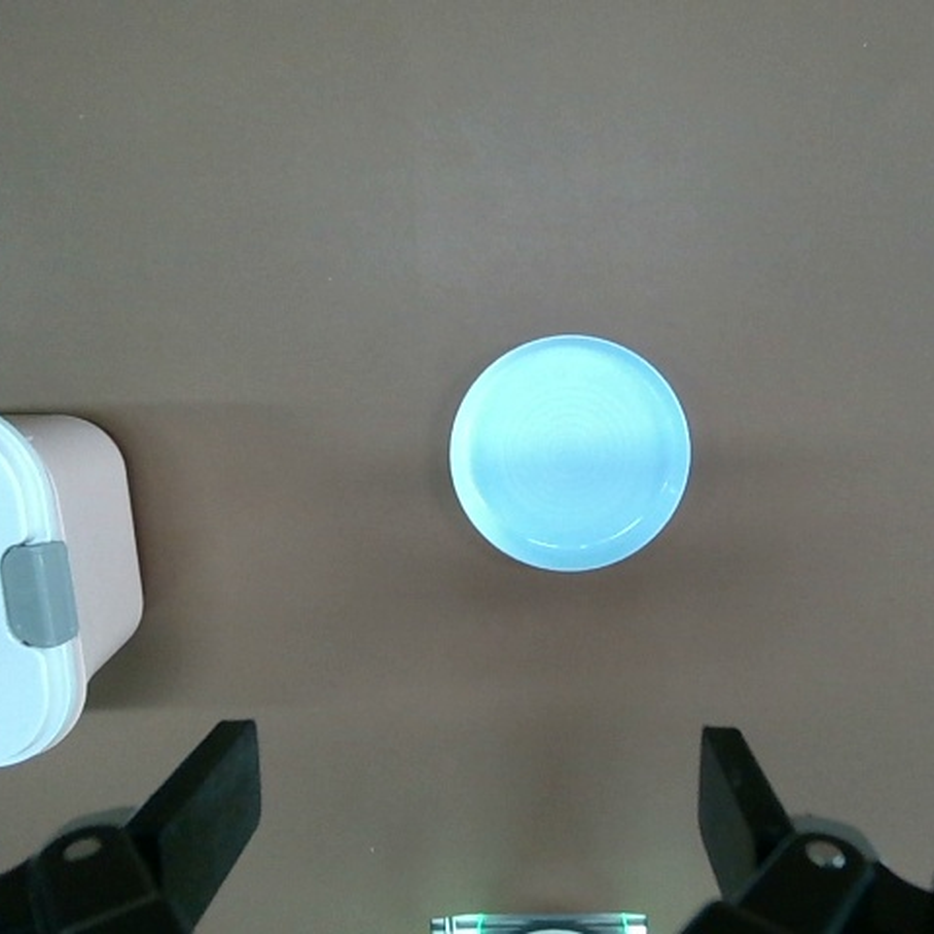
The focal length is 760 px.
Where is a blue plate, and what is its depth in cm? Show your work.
Location: (573, 442)
Endpoints: (486, 369), (652, 536)
Span in pixels = √((652 - 486)² + (536 - 369)²) = 235 px
Real span ≈ 18.3 cm
Distance = focal length · real span / span in pixels = 760 · 18.3 / 235 = 59.2 cm
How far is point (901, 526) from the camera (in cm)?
60.3
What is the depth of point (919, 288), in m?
0.567
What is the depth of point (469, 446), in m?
0.588
